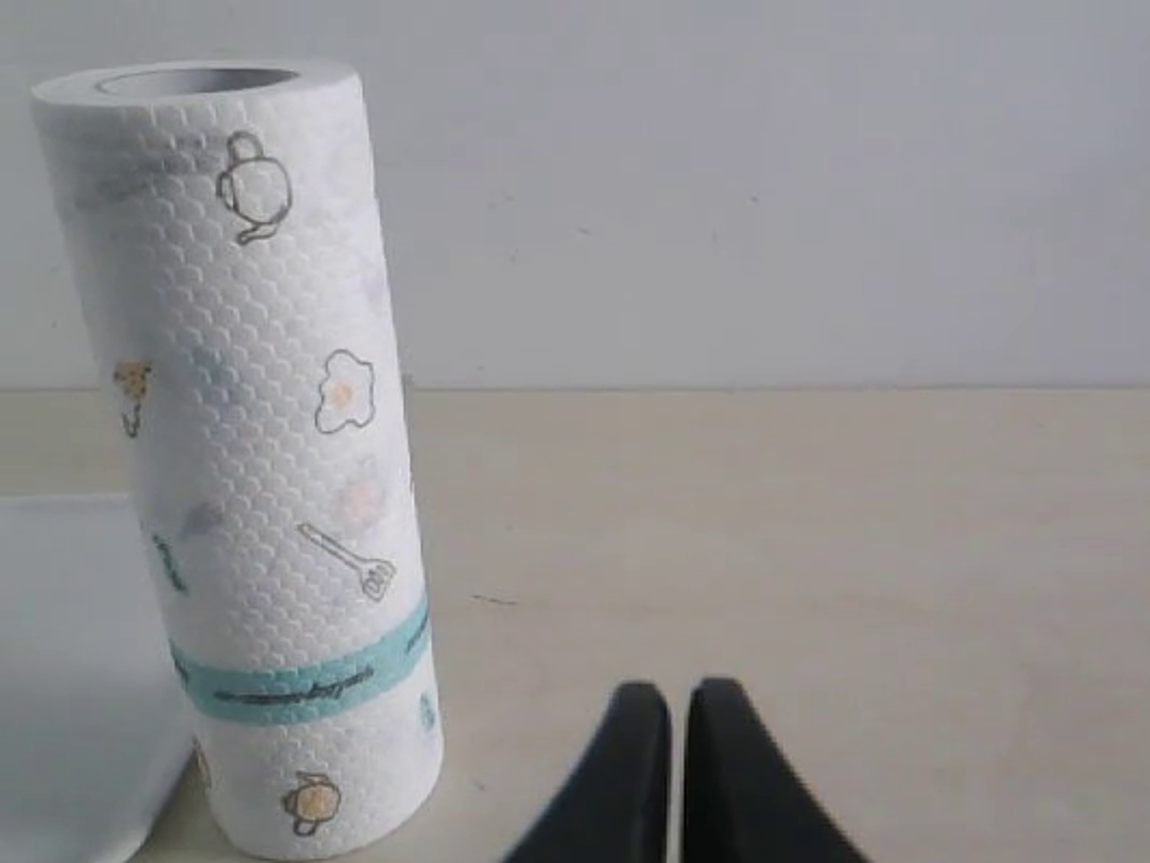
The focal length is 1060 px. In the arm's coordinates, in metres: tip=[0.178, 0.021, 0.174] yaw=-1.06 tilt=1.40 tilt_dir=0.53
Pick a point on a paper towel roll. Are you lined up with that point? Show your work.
Paper towel roll: pixel (212, 182)
Spot straight below the gripper: below the picture
Error right in the picture ≈ -0.114 m
Error up in the picture ≈ 0.176 m
Picture right, in the arm's axes = (cos(yaw), sin(yaw)) = (cos(-1.06), sin(-1.06)) = (0.489, -0.872)
Picture up, in the arm's axes = (-sin(yaw), cos(yaw)) = (0.872, 0.489)
Move = error right × picture right + error up × picture up = -0.114 × (0.489, -0.872) + 0.176 × (0.872, 0.489) = (0.098, 0.185) m
Target = tip + move = (0.178, 0.021) + (0.098, 0.185) = (0.276, 0.206) m
Distance to move = √(0.098² + 0.185²) = 0.209 m
Lined up (within 0.02 m)? 0.209 ≥ 0.02, so no
